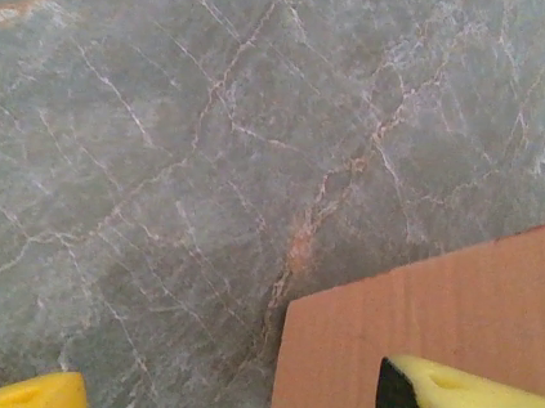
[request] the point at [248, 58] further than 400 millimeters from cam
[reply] No.
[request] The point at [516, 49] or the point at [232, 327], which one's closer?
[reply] Looks like the point at [232, 327].
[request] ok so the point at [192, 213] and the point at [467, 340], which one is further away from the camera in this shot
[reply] The point at [192, 213] is further away.
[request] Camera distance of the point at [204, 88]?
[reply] Around 148 millimeters.
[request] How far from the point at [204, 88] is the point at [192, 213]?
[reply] My estimate is 38 millimeters.
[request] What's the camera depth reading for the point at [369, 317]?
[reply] Looks like 130 millimeters.
